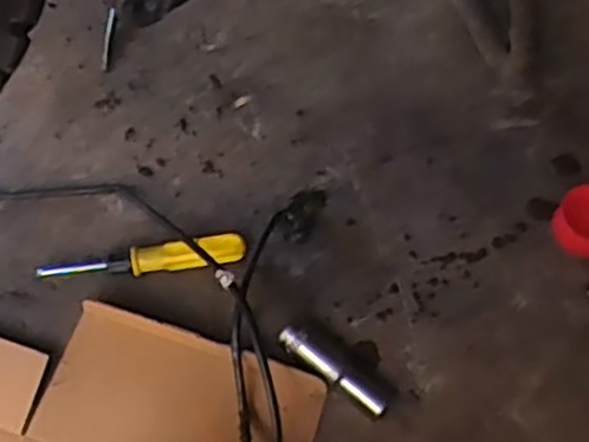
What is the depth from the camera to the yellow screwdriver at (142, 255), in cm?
51.4
